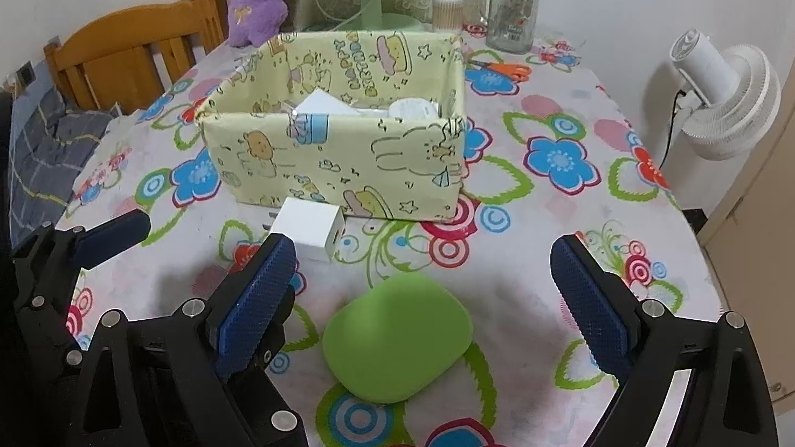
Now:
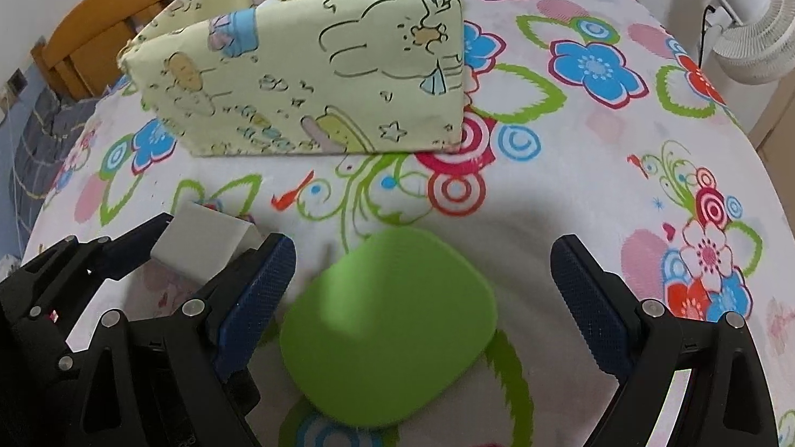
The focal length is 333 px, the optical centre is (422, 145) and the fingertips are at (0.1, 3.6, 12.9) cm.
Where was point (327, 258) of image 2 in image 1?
[357, 290]
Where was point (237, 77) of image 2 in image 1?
[302, 157]
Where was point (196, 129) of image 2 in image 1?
[253, 184]
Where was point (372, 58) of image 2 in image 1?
[404, 161]
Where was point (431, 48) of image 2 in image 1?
[443, 159]
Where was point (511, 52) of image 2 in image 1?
[496, 145]
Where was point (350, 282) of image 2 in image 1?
[372, 307]
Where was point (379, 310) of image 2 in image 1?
[393, 326]
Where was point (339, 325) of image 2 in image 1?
[365, 335]
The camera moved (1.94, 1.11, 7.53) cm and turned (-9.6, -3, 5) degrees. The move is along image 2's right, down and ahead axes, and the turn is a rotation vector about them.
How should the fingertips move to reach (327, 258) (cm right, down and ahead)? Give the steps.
Same point in image 1: (357, 290)
Lens distortion: small
With the camera's turn undone = (357, 290) rotated by (9.6, 3, -5) degrees = (388, 231)
Disparity in x = 388 − 327 = 61 px
Pixels from centre = 388 − 422 = -34 px
Depth = (focal length × move right − pixels from centre × move ahead) / disparity = (333 × 1.94 − (-34) × 7.53) / 61 = (646.02 − (-256.02)) / 61 = 902.04 / 61 = 14.8 cm
Right of the camera ≈ -4.5 cm
Down from the camera ≈ 5.4 cm
From the fingertips = (right, down, depth) − fingertips = (-4.5, 5.4, 14.8) − (0.1, 3.6, 12.9) = (-4.6, 1.8, 1.9) cm
Would the fingertips close on that exact spot? no
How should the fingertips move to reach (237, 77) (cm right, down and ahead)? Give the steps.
Same point in image 1: (302, 157)
Lens distortion: too large to triangulate
Depth by eye ≈ 13.9 cm
Right of the camera ≈ -8.8 cm
Down from the camera ≈ -3.2 cm
From the fingertips = (right, down, depth) − fingertips = (-8.8, -3.2, 13.9) − (0.1, 3.6, 12.9) = (-8.9, -6.8, 1.0) cm
Would the fingertips close on that exact spot? no
